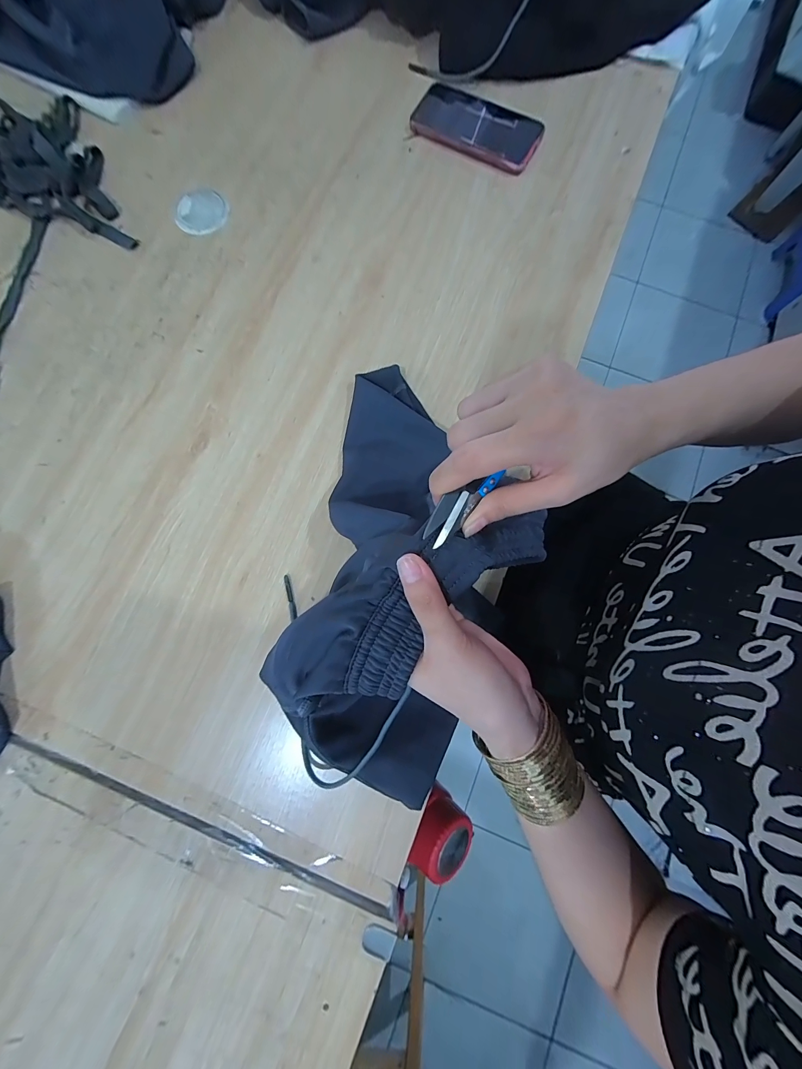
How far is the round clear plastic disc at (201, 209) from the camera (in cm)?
42.8
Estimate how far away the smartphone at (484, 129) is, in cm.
44.6
